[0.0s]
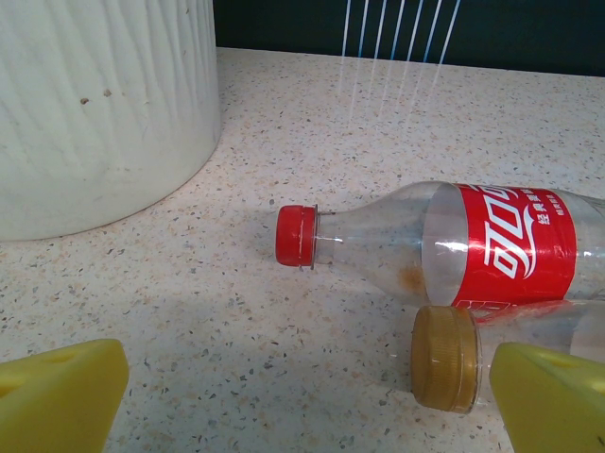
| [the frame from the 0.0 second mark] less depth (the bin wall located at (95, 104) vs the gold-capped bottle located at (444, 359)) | the gold-capped bottle |
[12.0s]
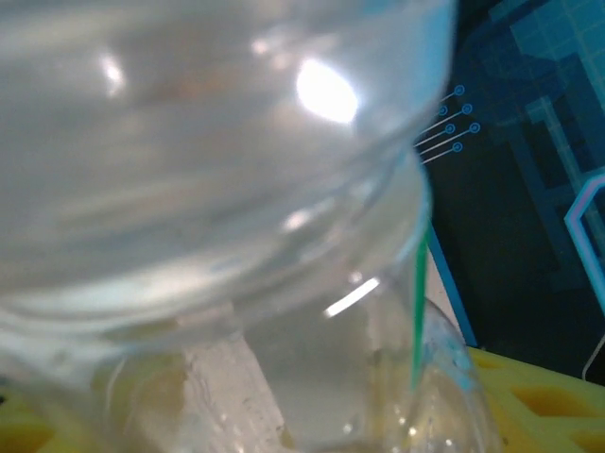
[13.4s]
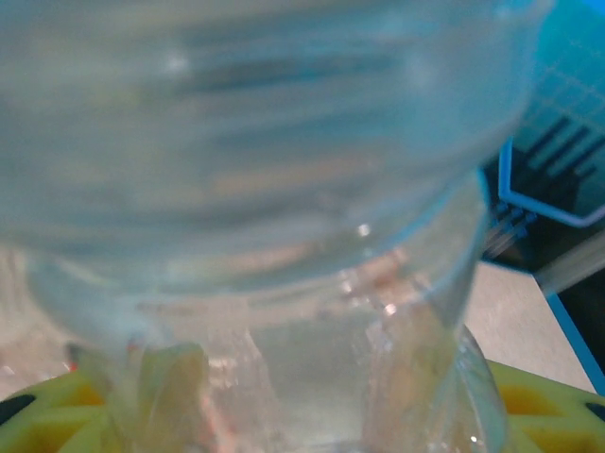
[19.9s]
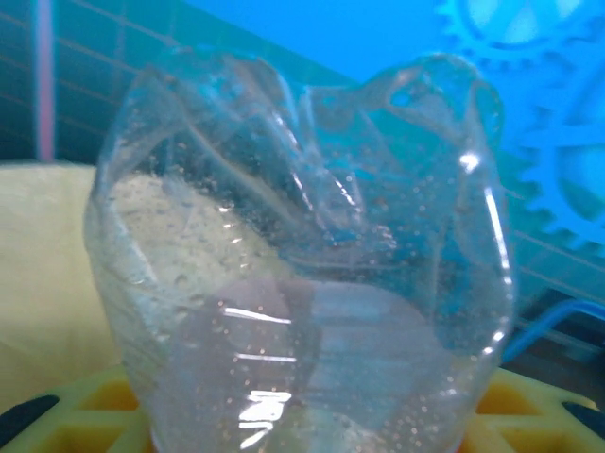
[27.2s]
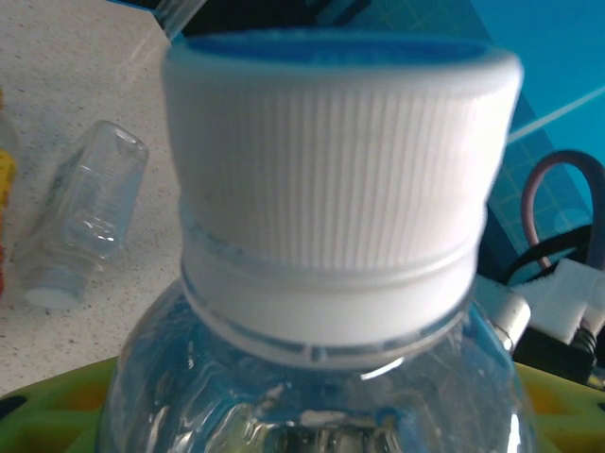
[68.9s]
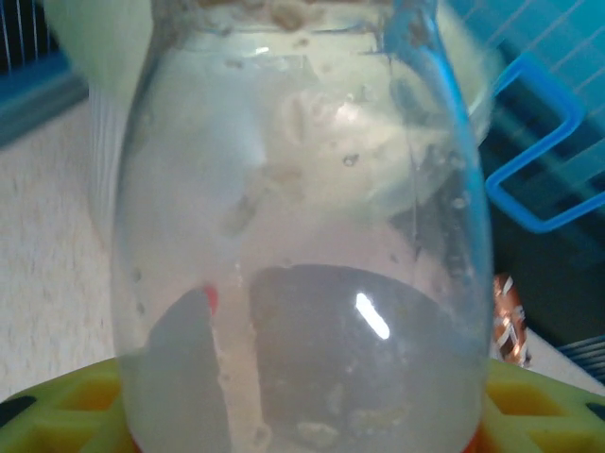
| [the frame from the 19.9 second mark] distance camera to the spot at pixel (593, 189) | 34.0cm |
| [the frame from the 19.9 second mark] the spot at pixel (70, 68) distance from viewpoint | 31.3cm |
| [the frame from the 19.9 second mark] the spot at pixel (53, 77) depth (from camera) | 31.9cm |
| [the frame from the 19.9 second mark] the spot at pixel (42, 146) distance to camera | 35.8cm |
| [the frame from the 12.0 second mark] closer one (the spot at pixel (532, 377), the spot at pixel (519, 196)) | the spot at pixel (532, 377) |
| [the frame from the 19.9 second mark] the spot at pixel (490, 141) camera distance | 32.1cm |
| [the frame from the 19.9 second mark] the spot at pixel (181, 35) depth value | 29.3cm |
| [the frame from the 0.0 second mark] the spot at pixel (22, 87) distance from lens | 14.8cm |
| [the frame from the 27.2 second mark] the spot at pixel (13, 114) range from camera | 36.2cm |
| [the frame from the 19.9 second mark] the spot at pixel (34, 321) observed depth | 26.8cm |
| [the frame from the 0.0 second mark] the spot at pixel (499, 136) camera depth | 30.6cm |
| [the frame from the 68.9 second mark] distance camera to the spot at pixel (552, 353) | 66.9cm |
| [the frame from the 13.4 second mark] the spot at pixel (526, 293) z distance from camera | 72.7cm |
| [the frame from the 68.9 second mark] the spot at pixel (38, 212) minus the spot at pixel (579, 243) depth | -19.1cm |
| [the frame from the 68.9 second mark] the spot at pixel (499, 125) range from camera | 46.6cm |
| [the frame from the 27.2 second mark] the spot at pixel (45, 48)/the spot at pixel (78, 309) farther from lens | the spot at pixel (45, 48) |
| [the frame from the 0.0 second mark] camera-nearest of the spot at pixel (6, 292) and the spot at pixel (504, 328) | the spot at pixel (504, 328) |
